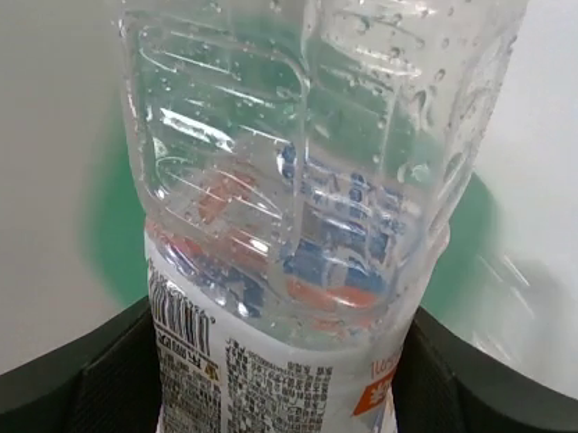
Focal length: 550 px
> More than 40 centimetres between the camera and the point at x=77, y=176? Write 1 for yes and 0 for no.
1
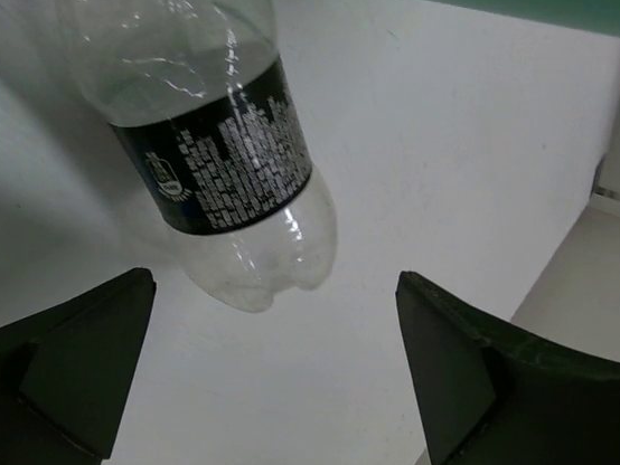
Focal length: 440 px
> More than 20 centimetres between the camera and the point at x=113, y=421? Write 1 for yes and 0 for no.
0
